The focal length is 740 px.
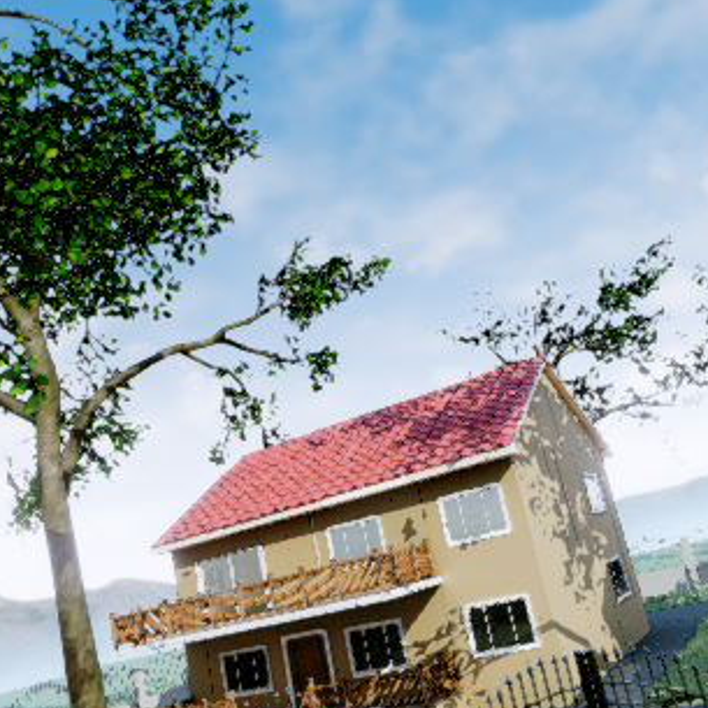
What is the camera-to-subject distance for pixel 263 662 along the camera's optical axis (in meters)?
23.9

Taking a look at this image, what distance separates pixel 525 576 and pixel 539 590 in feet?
1.66

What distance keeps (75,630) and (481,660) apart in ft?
46.0

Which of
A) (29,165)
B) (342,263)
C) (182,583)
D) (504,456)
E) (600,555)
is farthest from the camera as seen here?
(342,263)

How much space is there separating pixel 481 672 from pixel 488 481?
201 inches

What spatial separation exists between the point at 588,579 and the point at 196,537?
1278 cm

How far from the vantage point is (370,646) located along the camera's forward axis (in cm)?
2188

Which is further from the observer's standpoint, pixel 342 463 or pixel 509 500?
pixel 342 463

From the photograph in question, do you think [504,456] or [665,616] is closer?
[504,456]

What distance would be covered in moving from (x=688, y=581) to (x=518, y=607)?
62.0ft

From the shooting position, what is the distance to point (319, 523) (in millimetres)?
23379

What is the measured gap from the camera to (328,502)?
22550 mm

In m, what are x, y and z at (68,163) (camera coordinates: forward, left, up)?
(12.24, 4.44, 2.99)

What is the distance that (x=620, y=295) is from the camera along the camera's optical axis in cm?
4221

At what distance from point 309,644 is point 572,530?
8.84m

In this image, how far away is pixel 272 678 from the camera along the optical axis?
23.6 meters

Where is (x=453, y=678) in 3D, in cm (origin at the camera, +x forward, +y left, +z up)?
(2001, -280, -887)

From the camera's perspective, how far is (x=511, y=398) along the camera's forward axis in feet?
74.5

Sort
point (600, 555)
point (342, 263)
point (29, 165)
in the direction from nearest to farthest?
point (29, 165) < point (600, 555) < point (342, 263)

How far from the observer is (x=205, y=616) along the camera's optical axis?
21.6m

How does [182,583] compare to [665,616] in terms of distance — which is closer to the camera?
[182,583]

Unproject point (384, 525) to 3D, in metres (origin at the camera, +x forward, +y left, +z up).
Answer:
(22.11, -1.00, -5.15)

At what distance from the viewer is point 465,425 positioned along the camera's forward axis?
22211mm
